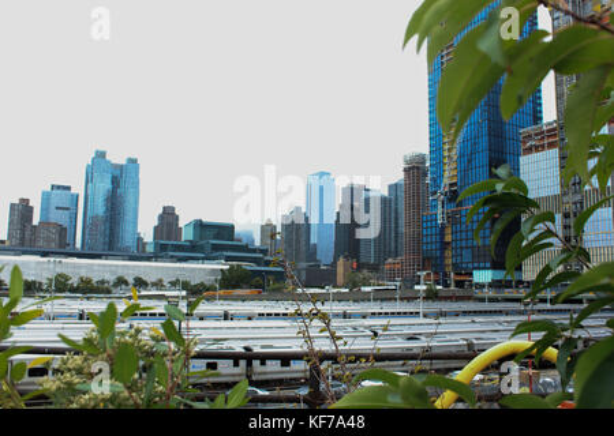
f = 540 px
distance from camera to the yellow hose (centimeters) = 160.6
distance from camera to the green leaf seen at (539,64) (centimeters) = 58.2
